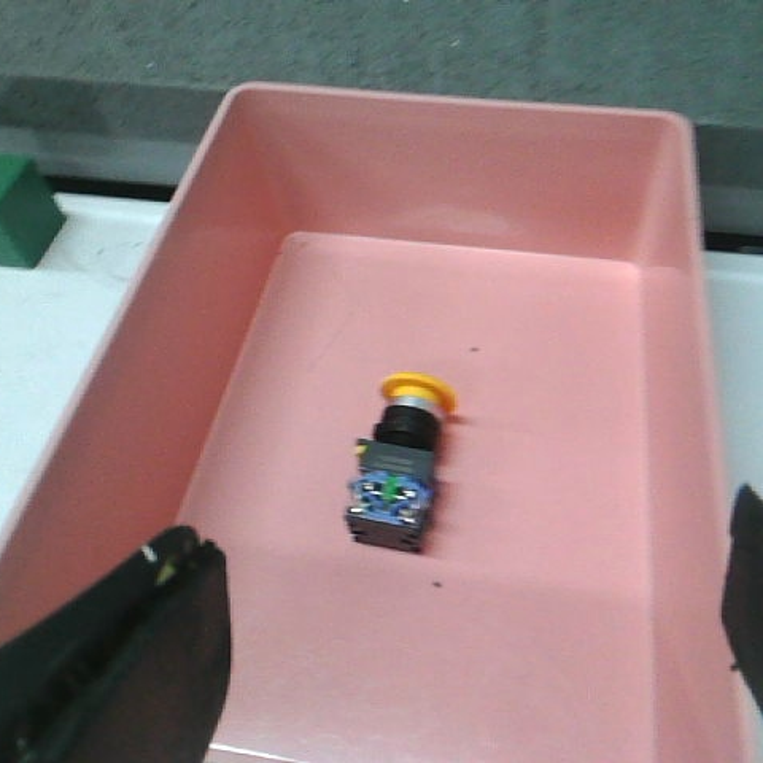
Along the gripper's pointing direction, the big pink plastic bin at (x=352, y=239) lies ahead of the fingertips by 14.9 in.
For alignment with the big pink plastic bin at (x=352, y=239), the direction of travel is left.
